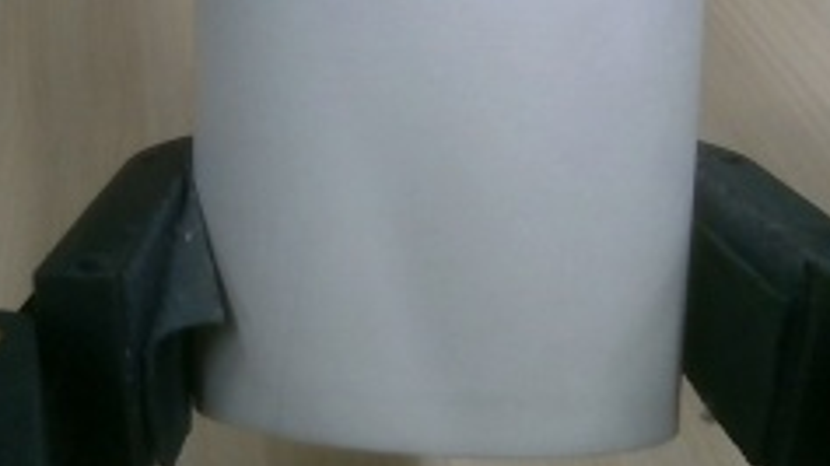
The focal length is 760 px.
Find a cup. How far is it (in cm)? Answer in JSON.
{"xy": [446, 68], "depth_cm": 6.5}
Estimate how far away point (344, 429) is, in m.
0.068
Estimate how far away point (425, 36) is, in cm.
6.4
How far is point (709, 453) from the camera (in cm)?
14.9
